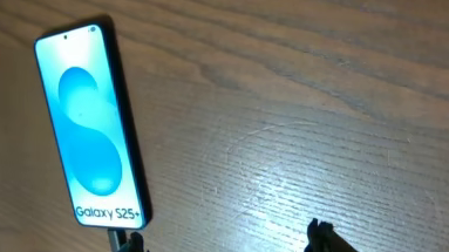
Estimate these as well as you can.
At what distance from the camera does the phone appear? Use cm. approximately 27.8 centimetres
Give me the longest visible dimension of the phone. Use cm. approximately 15.8 centimetres
